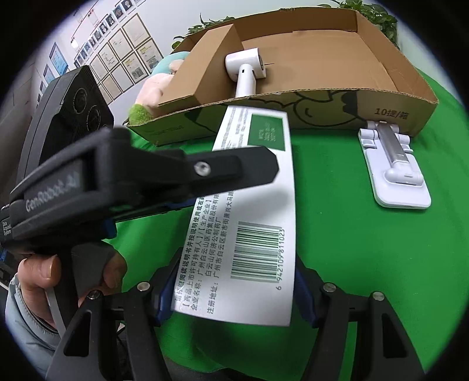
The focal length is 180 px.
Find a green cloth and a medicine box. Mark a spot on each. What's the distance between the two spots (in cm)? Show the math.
Green cloth: pixel (352, 264), depth ~ 9.9 cm
Medicine box: pixel (249, 217), depth ~ 9.8 cm
Gap across the image ~ 8.0 cm
Depth gap = 9.9 - 9.8 = 0.1 cm
Total distance = sqrt(gap across the image**2 + depth gap**2) = sqrt(8.0**2 + 0.1**2) = 8.0 cm
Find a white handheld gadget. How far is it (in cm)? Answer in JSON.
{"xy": [248, 72], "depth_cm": 20.1}
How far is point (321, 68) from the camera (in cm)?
19.9
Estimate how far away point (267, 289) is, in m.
0.081
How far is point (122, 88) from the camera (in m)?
1.259
